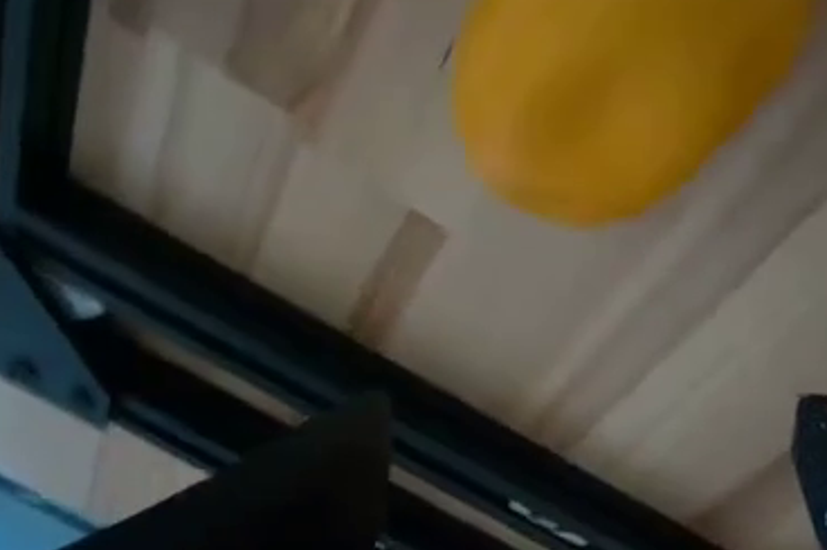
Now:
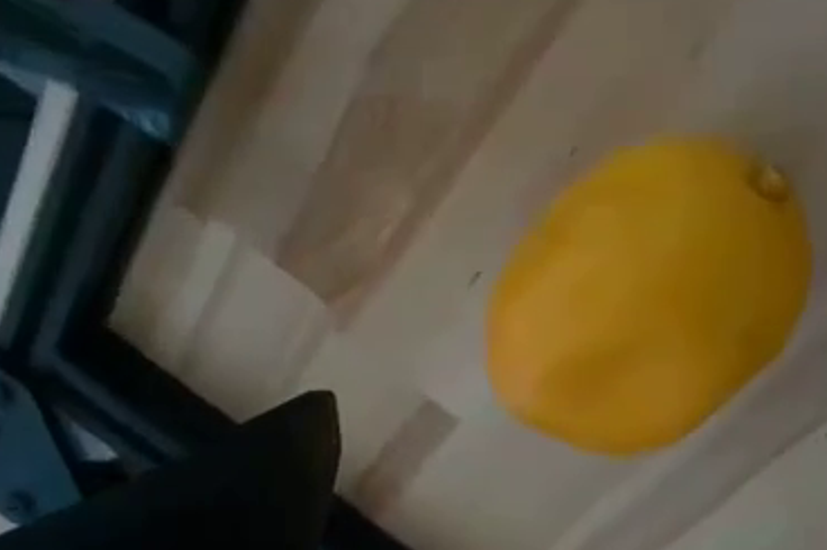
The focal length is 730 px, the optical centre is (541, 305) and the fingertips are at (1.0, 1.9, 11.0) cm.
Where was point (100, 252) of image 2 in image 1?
[34, 77]
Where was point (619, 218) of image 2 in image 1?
out of view
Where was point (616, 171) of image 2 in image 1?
out of view
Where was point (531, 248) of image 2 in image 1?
out of view
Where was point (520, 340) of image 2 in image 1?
[485, 79]
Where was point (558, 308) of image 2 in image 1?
[521, 37]
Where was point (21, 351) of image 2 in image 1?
out of view
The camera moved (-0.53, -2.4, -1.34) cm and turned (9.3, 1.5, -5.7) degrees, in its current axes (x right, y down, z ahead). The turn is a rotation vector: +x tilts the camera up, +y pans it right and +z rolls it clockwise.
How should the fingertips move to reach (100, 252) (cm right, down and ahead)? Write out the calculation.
In image 1: (34, 77)
Lens distortion: small
Without the rotation = (34, 77) rotated by (-9.3, -1.5, 5.7) degrees = (46, 151)
Disparity in y = 151 - 252 = -101 px
Pixels from centre = 151 - 305 = -154 px
Depth = (focal length * move down - pixels from centre * move ahead) / disparity = (730 * (-2.4) - (-154) * (-1.34)) / (-101) = (-1752 - 206.36) / (-101) = -1958.36 / (-101) = 19.4 cm
Right of the camera ~ -11.9 cm
Down from the camera ~ -1.4 cm
From the fingertips = (right, down, depth) - fingertips = (-11.9, -1.4, 19.4) - (1.0, 1.9, 11.0) = (-12.9, -3.3, 8.4) cm
If I closed now, would that point be between the fingertips? no
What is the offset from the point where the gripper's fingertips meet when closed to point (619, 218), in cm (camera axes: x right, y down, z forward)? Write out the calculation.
In image 1: out of view, so can't triangulate
Estimated depth ~ 13.1 cm
Right of the camera = (x - centre x) * depth / focal length = (619 - 541) * 13.1 / 730 = 1.4 cm
Down from the camera = (y - centre y) * depth / focal length = (218 - 305) * 13.1 / 730 = -1.6 cm
From the fingertips = (right, down, depth) - fingertips = (1.4, -1.6, 13.1) - (1.0, 1.9, 11.0) = (0.4, -3.5, 2.1) cm
If I closed now, would that point be between the fingertips? no
